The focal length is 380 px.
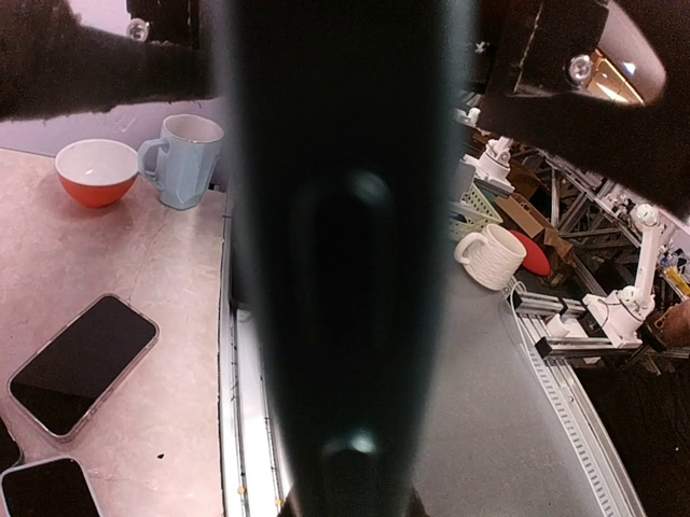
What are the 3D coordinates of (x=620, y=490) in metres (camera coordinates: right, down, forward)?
(0.414, 0.350, 0.393)

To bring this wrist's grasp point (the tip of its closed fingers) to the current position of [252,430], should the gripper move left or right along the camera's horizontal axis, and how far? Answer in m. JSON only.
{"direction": "left", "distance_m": 0.083}

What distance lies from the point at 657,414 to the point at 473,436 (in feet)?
2.27

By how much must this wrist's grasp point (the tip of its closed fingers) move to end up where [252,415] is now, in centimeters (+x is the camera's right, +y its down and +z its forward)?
(-8.4, 8.9, 22.0)

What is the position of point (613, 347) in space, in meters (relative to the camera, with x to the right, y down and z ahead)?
(0.581, 0.192, 0.670)

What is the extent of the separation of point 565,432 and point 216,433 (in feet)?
1.54

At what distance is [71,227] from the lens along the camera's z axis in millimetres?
371

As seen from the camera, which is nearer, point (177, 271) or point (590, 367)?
point (177, 271)

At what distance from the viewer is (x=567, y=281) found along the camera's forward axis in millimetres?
2741

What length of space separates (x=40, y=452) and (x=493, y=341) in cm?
57.8

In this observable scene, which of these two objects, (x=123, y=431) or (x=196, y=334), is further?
(x=196, y=334)

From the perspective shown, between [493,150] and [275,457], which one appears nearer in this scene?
[275,457]

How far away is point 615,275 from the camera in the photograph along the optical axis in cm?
267.6

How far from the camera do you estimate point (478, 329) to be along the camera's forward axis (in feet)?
1.82

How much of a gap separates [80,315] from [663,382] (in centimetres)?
130.9

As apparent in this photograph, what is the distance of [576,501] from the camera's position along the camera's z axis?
35.7cm

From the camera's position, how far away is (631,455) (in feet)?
1.66

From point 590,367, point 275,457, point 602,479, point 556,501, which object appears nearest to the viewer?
point 275,457

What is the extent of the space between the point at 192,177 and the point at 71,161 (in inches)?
6.71

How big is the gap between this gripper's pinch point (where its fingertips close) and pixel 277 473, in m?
0.23

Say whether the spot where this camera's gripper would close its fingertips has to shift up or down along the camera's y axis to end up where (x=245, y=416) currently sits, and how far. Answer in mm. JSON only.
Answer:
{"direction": "down", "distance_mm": 89}

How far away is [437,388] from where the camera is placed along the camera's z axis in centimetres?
42.8

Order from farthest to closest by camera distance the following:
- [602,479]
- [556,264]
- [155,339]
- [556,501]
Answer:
[556,264], [602,479], [556,501], [155,339]

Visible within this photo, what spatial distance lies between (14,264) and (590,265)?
3778mm

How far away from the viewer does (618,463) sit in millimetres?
438

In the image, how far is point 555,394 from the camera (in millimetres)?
507

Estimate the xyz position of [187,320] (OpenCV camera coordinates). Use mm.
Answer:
(-161, 62, 361)
